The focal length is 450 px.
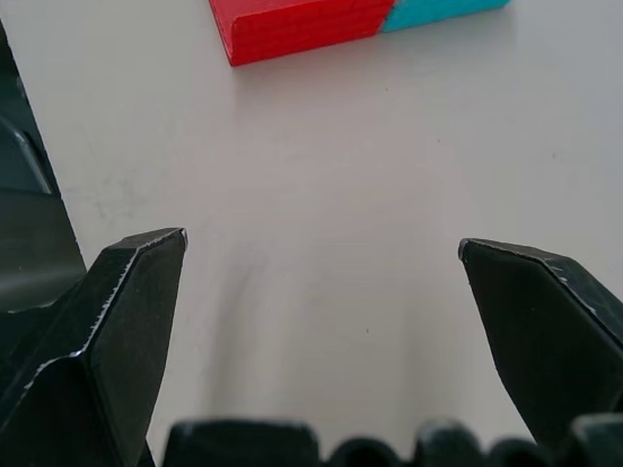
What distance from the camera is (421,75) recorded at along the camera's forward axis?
20.4 cm

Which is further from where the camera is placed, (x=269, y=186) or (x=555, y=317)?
(x=269, y=186)

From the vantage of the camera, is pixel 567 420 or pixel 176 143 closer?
pixel 567 420

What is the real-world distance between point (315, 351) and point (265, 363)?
2.0 centimetres

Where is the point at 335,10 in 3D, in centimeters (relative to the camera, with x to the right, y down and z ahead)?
(1.0, -8.9, 17.6)

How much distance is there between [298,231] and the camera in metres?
0.183

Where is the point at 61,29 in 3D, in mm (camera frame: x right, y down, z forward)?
(-106, -86, 180)

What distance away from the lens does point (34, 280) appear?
324 mm

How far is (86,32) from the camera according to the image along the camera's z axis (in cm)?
18.2

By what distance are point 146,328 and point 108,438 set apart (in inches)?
0.68

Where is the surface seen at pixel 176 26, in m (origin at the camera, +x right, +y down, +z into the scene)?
(-0.059, -0.091, 0.190)

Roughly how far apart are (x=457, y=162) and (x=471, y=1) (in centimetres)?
7.6

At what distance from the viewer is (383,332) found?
0.178 meters

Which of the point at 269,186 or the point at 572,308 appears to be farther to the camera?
the point at 269,186

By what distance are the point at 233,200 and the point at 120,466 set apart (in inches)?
4.90

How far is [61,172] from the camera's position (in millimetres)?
170

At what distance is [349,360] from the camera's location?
0.175 metres

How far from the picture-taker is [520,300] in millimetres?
80

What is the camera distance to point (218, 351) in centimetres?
16.8

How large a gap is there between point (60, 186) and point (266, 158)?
0.082 m

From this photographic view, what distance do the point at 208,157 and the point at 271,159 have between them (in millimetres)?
26
